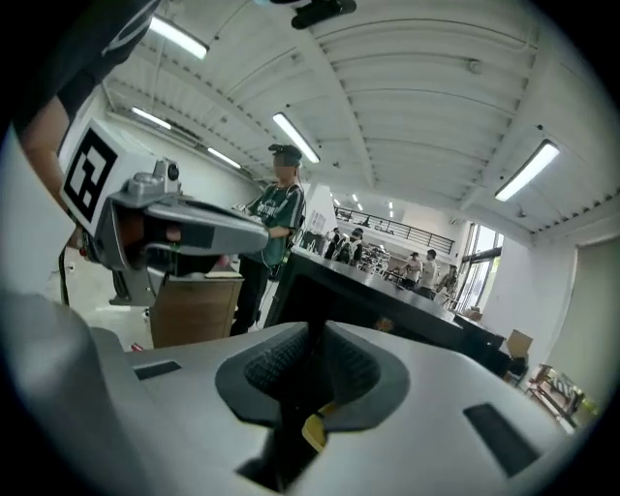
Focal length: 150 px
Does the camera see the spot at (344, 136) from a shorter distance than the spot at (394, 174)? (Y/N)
Y
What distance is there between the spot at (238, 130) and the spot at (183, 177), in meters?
My estimate is 2.71 meters.
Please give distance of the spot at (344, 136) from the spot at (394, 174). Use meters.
Straight line: 1.39 meters.
